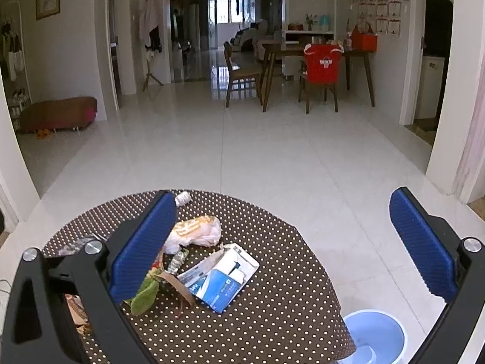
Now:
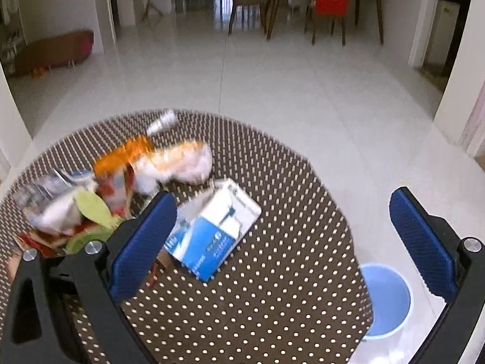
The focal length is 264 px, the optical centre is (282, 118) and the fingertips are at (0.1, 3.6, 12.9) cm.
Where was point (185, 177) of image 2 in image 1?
[201, 242]
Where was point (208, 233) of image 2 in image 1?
[221, 280]
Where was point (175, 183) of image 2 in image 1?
[194, 246]
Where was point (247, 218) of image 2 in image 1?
[248, 270]
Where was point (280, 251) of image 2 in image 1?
[274, 292]
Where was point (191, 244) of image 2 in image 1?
[209, 287]
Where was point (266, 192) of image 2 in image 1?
[262, 252]
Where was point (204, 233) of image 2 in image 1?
[218, 280]
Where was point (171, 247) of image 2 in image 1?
[194, 290]
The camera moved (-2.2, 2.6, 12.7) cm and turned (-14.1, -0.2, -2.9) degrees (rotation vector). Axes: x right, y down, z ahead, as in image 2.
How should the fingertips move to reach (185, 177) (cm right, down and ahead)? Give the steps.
In image 1: (201, 242)
Lens distortion: too large to triangulate
Estimated depth ~ 33.2 cm
Right of the camera ~ -13.0 cm
Down from the camera ~ 8.1 cm
Offset = (right, down, depth) - fingertips = (-13.0, 8.1, 33.2) - (0.1, 3.6, 12.9) = (-13.1, 4.5, 20.3) cm
Would closing now pinch that exact spot? no
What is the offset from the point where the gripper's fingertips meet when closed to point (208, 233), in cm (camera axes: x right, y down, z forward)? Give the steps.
In image 1: (221, 280)
Lens distortion: too large to triangulate
Estimated depth ~ 26.1 cm
Right of the camera ~ -8.0 cm
Down from the camera ~ 12.7 cm
Offset = (right, down, depth) - fingertips = (-8.0, 12.7, 26.1) - (0.1, 3.6, 12.9) = (-8.1, 9.1, 13.2) cm
Would closing now pinch that exact spot? no
